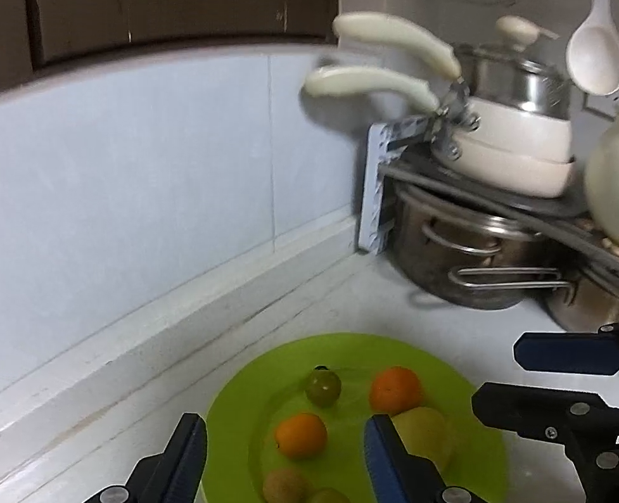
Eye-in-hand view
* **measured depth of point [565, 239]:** 31.1 cm
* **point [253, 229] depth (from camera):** 37.0 cm
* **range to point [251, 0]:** 34.1 cm
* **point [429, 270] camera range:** 41.2 cm
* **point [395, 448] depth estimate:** 9.2 cm
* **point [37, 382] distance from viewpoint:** 22.6 cm
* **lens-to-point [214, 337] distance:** 35.0 cm
